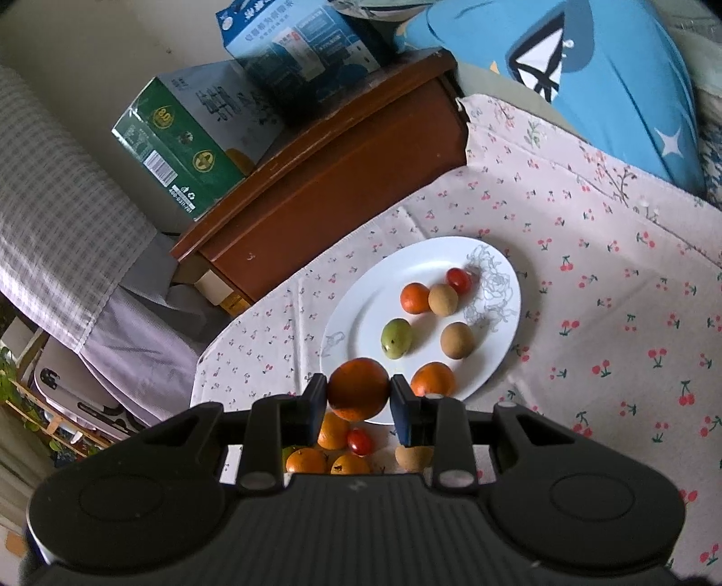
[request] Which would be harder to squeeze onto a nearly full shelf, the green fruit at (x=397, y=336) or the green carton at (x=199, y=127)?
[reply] the green carton
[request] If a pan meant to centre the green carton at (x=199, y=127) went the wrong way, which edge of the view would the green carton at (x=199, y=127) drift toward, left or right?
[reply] left
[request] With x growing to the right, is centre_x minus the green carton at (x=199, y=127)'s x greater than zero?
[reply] yes
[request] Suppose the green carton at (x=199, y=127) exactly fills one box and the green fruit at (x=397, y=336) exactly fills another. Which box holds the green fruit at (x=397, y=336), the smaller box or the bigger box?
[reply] the smaller box
